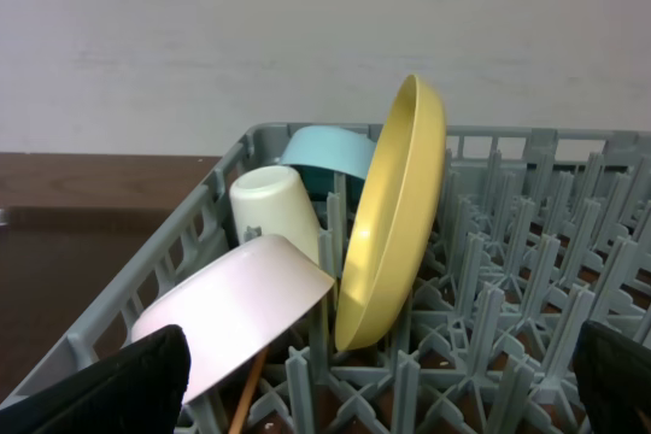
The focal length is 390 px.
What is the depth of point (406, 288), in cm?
19.1
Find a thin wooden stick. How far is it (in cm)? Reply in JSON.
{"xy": [245, 394], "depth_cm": 24.2}
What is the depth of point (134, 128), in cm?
60.5
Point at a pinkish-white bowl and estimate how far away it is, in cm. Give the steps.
Position in the image: (233, 315)
Endpoints: (200, 270), (261, 349)
Size in pixels = sqrt((261 - 200)**2 + (349 - 270)**2) = 100 px
Physical size ~ 5.0 cm
Depth = focal length * physical size / size in pixels = 390 * 5.0 / 100 = 19.5 cm
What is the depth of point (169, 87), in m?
0.57
